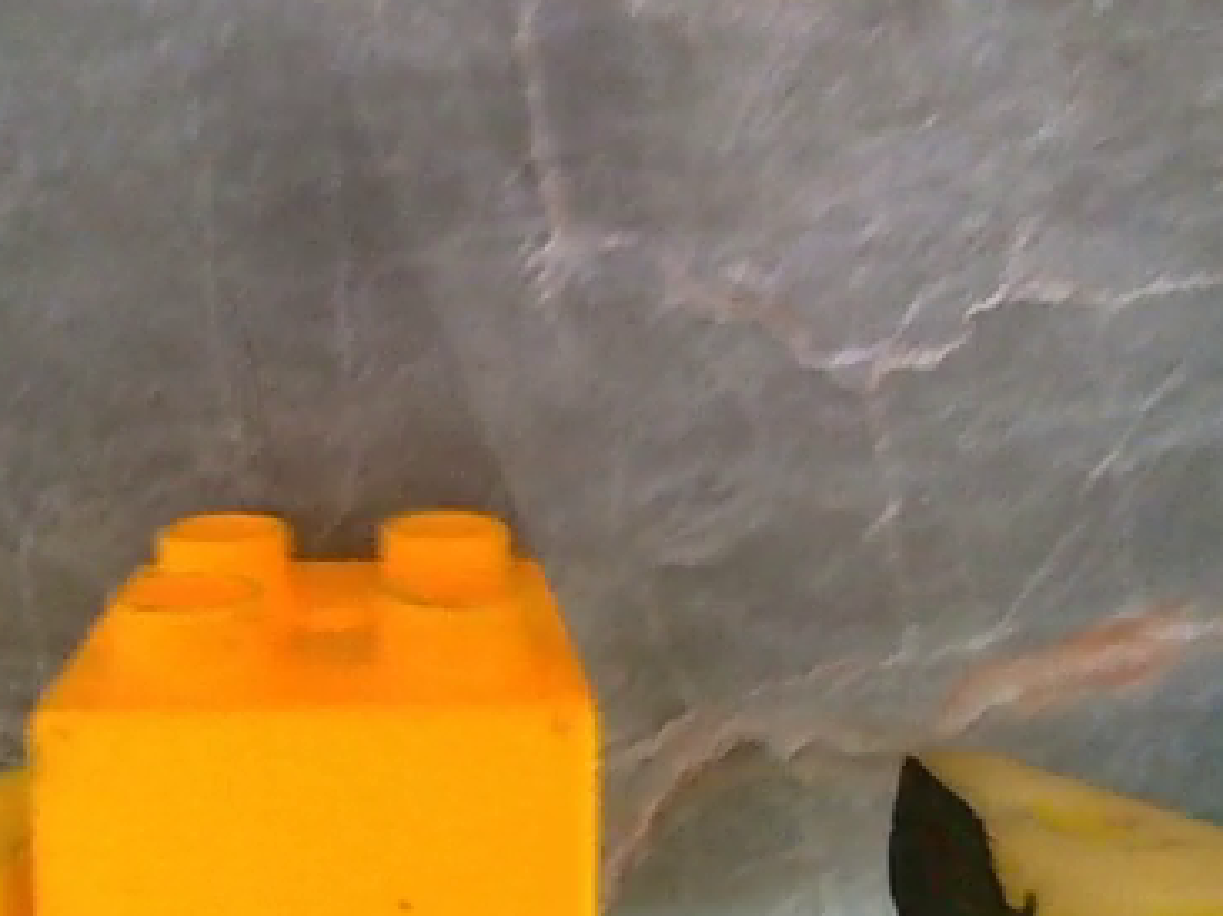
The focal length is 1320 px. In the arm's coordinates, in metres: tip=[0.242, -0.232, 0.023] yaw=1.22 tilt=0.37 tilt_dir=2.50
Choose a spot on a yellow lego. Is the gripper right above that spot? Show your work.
Yellow lego: pixel (315, 770)
Spot straight below the gripper: (491, 827)
Offset right in the image ~ -0.011 m
Offset up in the image ~ 0.014 m
Image right, in the arm's axes = (cos(yaw), sin(yaw)) = (cos(1.22), sin(1.22)) = (0.344, 0.939)
Image up, in the arm's axes = (-sin(yaw), cos(yaw)) = (-0.939, 0.344)
Move = offset right * image right + offset up * image up = -0.011 * (0.344, 0.939) + 0.014 * (-0.939, 0.344) = (-0.017, -0.006) m
New position = tip + move = (0.242, -0.232) + (-0.017, -0.006) = (0.225, -0.238) m
Length of the move = sqrt((-0.017)**2 + (-0.006)**2) = 0.018 m
Lined up (within 0.02 m)? 0.018 < 0.02, so yes
